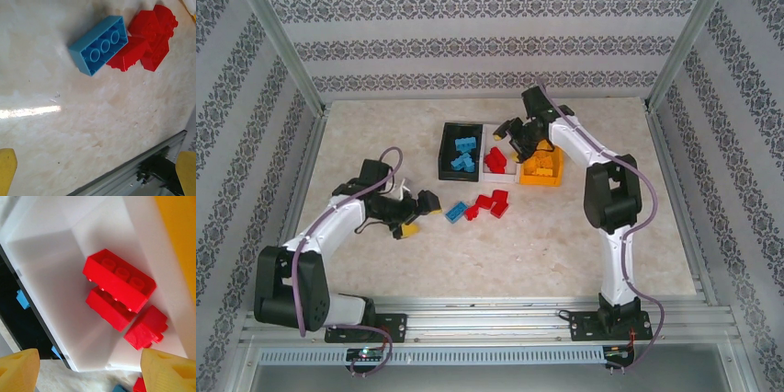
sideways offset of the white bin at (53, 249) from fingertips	Left by 1.4 in.
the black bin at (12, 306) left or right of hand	Left.
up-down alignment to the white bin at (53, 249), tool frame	Up by 1.7 in.
